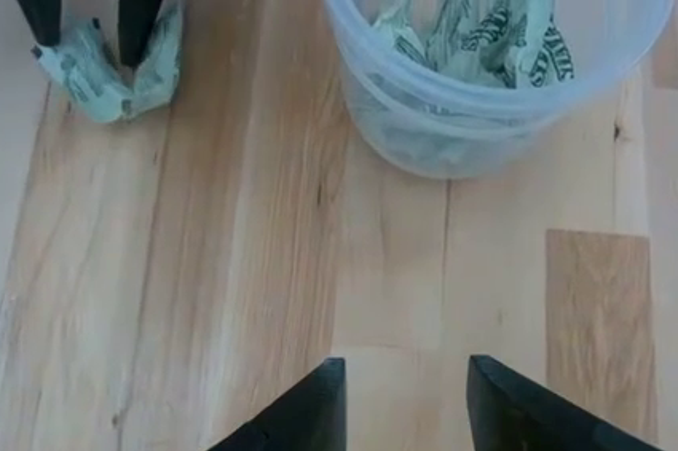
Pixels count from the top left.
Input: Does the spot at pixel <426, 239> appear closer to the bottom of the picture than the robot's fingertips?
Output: no
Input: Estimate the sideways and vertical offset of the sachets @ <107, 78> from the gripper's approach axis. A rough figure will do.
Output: left by 0.11 meters, up by 0.07 meters
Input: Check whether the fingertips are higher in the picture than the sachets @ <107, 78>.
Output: no
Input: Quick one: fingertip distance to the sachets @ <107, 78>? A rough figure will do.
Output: approximately 0.18 meters
